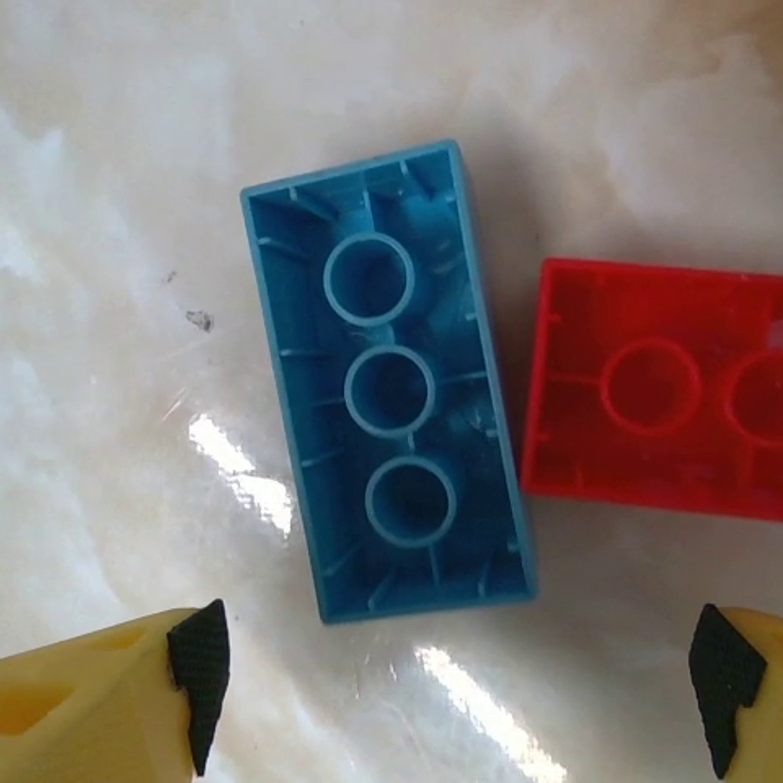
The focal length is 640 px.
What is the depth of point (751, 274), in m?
0.090
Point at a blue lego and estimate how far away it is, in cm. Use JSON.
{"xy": [361, 245], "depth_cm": 9.3}
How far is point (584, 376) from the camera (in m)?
0.093
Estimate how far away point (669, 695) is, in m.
0.110
